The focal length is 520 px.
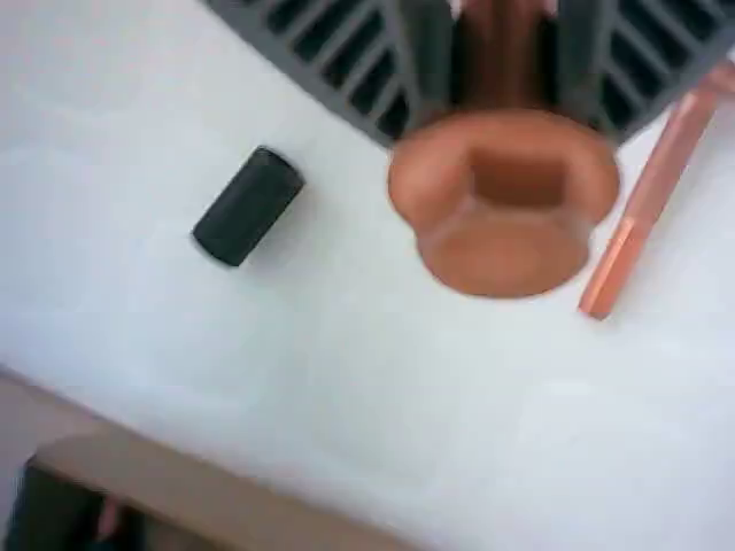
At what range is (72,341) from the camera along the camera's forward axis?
256 mm

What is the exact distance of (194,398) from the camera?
0.273m

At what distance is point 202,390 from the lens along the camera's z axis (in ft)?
0.900

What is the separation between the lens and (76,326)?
0.257m

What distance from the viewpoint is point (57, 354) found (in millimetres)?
255

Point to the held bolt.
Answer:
(500,212)

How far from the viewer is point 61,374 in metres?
0.256
